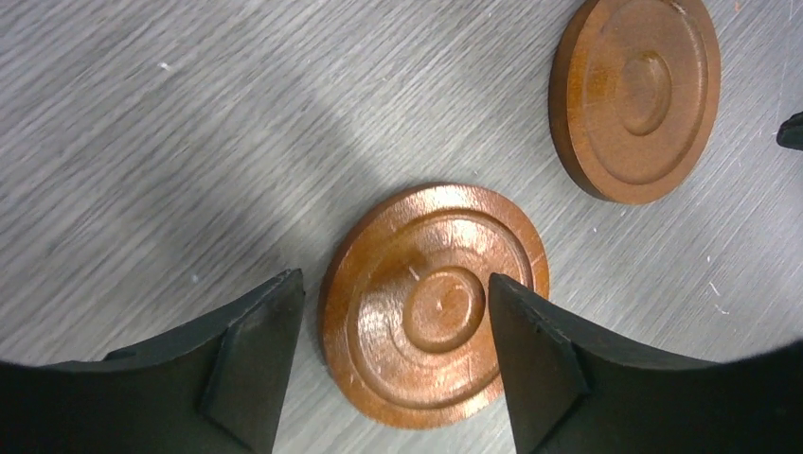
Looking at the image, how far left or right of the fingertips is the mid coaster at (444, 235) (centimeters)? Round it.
Probably 2 centimeters right.

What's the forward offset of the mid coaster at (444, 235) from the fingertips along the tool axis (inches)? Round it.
About 1 inch along the axis.

